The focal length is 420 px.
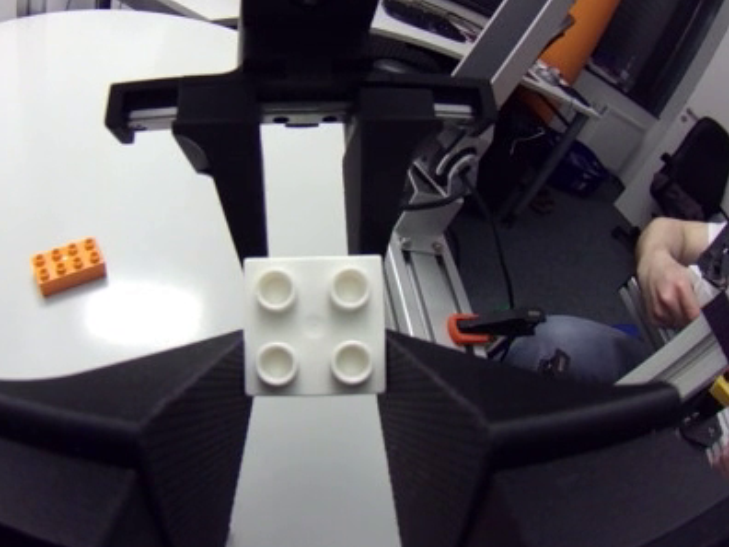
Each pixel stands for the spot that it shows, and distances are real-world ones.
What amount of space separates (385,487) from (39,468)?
307mm

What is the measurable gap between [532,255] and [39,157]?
1.914m

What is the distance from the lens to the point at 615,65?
2455 mm

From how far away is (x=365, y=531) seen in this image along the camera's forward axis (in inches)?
10.66

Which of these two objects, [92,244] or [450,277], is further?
[450,277]

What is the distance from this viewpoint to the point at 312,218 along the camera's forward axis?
45.6 centimetres

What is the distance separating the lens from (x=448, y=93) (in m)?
0.160

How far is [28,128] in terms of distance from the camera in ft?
1.197

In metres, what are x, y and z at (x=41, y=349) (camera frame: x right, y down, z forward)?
(-0.243, 0.067, 0.248)

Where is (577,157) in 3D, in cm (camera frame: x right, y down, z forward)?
(142.8, -71.4, 243.9)

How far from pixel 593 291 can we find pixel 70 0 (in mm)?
2557

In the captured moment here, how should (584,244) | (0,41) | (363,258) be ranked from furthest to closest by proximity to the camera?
(584,244) > (0,41) > (363,258)

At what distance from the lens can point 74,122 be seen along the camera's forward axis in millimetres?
403

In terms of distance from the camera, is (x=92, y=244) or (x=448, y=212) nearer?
(x=92, y=244)

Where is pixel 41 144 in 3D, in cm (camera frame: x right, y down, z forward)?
(-37.1, -14.1, 36.0)

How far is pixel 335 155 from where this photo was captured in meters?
0.550

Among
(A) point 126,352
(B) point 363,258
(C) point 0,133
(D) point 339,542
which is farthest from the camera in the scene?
(C) point 0,133

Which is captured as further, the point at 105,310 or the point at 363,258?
the point at 105,310

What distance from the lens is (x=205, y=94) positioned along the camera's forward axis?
129 millimetres

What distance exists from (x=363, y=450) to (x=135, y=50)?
0.682 meters

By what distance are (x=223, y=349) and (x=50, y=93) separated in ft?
1.905

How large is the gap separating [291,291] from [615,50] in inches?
133.20

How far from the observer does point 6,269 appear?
0.266m
